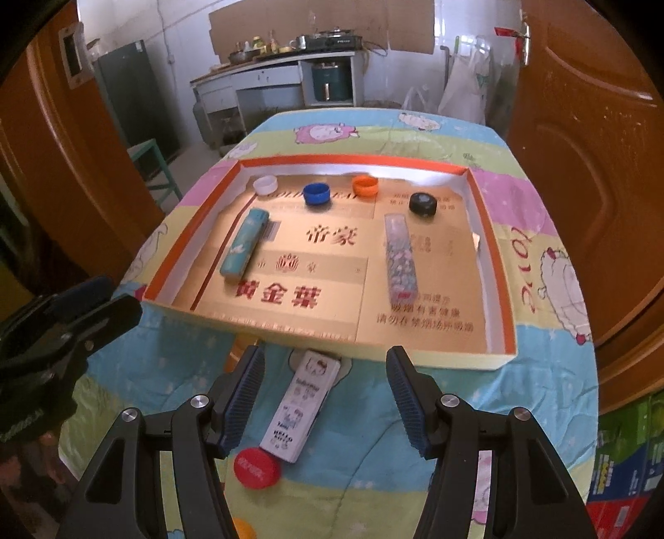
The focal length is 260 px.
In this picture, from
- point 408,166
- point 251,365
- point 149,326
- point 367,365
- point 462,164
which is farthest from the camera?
point 462,164

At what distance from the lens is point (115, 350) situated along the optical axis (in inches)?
7.59

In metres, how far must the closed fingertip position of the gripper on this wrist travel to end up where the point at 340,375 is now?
0.05

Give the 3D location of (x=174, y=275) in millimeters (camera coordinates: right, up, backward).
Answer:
(-153, 9, -225)

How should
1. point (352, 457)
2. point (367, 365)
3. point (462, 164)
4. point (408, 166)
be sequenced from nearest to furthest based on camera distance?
point (352, 457) < point (367, 365) < point (408, 166) < point (462, 164)

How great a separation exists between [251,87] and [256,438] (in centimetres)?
187.9

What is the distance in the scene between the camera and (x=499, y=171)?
1.009ft

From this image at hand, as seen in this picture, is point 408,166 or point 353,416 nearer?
point 353,416

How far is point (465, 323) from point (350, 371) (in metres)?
0.10

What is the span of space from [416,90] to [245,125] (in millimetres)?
1252

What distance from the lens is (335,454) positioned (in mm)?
139

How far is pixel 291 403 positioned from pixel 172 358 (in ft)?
0.39

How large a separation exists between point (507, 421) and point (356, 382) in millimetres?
114

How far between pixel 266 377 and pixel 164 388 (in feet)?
0.32

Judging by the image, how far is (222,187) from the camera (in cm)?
28.6

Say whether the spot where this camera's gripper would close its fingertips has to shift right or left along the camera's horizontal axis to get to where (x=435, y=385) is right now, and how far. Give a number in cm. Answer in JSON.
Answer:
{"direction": "right", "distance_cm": 3.9}

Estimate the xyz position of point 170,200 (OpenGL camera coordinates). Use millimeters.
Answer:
(-1138, 605, -1539)

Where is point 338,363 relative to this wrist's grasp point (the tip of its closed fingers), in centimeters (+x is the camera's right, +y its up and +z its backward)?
(0.6, -1.7, -3.8)

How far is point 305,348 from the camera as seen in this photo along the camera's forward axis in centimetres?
17.6

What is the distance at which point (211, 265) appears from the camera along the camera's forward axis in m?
0.24

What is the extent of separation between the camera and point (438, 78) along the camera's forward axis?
1.28m

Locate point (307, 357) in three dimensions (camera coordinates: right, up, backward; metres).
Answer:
(-0.014, -0.050, -0.170)

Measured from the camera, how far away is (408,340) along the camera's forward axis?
0.584 ft

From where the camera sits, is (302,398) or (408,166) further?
(408,166)

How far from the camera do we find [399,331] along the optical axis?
0.600 ft

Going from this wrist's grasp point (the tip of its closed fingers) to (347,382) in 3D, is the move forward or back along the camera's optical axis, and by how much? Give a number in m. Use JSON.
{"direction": "forward", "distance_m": 0.037}

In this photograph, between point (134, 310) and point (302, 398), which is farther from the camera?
point (302, 398)
